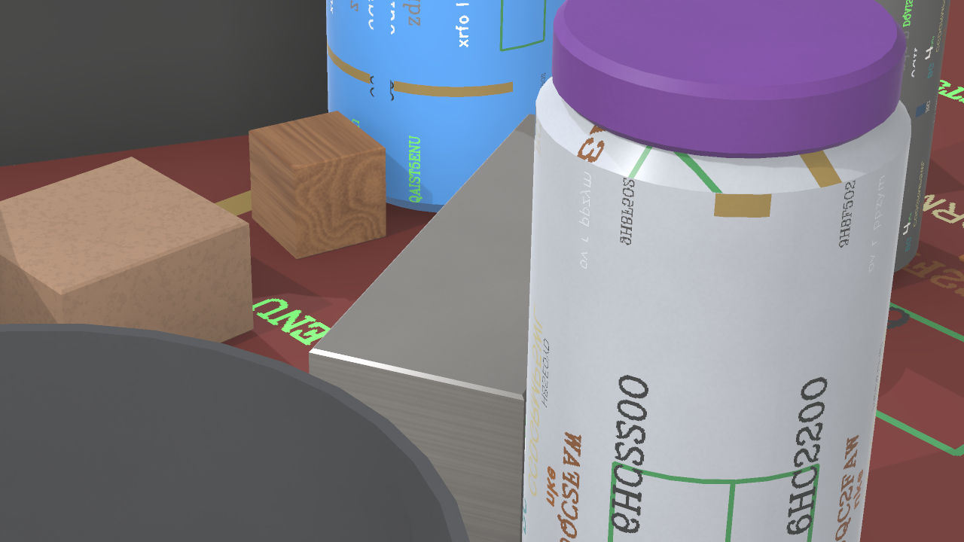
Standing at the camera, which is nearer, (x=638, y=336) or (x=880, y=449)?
(x=638, y=336)

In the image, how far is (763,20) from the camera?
1.382ft

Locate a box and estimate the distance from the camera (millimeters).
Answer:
(125, 256), 577 millimeters

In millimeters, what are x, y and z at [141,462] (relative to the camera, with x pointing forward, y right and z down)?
(437, -71, 40)

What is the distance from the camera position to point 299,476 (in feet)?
1.38

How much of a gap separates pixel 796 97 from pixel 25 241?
0.876ft

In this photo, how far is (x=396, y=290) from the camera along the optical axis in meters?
0.52

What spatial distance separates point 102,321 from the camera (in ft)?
1.88

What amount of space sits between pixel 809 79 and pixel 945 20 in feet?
0.76

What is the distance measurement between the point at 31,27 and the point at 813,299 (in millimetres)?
358

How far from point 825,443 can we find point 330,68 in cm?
29.5

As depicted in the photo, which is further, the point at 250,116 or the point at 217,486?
the point at 250,116

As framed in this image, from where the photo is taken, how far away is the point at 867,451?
45.3cm

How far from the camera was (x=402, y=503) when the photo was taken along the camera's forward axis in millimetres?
394

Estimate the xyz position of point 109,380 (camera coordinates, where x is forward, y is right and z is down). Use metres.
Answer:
(0.429, -0.076, 0.022)

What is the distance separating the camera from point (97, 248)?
0.58m

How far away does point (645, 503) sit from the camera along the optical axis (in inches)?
17.13

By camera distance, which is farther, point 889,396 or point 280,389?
point 889,396
